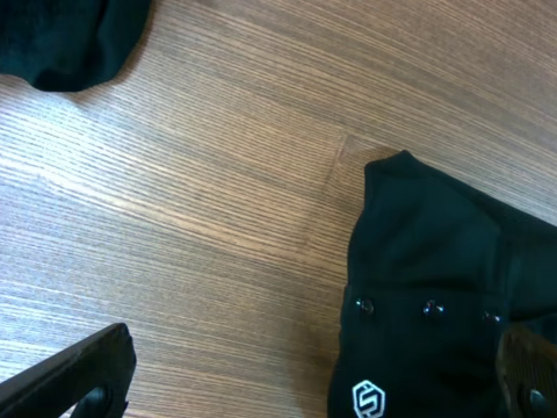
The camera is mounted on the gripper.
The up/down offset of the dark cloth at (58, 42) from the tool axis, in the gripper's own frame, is 0.065 m up.
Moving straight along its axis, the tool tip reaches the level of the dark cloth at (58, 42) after 0.132 m.
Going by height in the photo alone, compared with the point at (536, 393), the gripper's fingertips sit higher.
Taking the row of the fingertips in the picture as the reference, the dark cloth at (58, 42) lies above it.
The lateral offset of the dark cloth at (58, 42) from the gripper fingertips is 0.129 m left.
